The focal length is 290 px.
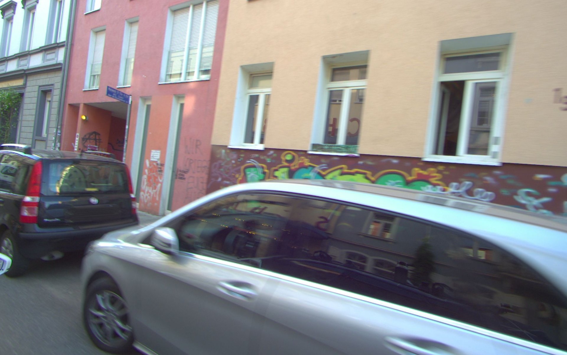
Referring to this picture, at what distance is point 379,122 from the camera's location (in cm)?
499

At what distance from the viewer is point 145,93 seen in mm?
8580

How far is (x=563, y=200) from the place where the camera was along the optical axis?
3753 millimetres

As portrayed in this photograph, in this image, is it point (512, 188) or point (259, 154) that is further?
point (259, 154)

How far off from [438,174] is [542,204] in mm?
1283

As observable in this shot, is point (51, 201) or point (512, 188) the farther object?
point (512, 188)

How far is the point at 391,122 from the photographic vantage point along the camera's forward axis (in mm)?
4883

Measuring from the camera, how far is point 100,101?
32.2 feet

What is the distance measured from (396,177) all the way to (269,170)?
8.18ft

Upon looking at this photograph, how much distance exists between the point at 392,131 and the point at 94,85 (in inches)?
413

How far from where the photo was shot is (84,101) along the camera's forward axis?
33.9 ft

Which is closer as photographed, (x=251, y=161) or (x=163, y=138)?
(x=251, y=161)

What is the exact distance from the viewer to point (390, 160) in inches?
192

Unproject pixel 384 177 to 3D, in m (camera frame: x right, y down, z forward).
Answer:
(1.68, -0.14, 4.91)

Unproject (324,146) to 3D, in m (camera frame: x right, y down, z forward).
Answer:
(0.74, -0.70, 5.51)

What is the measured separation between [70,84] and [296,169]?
10.3m

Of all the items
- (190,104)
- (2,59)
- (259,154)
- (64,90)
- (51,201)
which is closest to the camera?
(51,201)

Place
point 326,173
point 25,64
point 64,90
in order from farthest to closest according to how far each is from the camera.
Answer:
1. point 25,64
2. point 64,90
3. point 326,173

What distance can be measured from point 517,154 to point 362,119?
2247 millimetres

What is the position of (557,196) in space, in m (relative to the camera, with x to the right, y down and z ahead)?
(3.56, 0.14, 3.80)

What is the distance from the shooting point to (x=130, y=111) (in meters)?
10.4

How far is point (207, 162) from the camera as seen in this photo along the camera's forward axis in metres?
7.16

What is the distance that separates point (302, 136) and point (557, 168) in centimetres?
380
